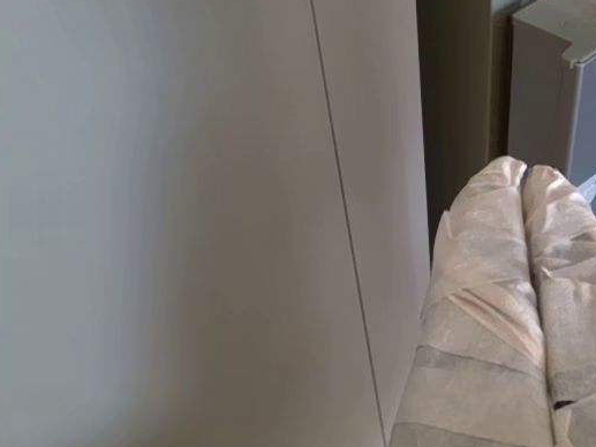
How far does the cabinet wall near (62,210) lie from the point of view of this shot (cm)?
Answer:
33.1 cm
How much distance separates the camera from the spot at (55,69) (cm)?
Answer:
29.6 cm
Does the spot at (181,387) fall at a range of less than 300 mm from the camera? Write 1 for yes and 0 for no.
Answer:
0
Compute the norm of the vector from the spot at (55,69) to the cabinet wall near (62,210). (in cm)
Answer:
6.2 cm
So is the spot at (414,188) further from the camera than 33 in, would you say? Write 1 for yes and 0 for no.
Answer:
0
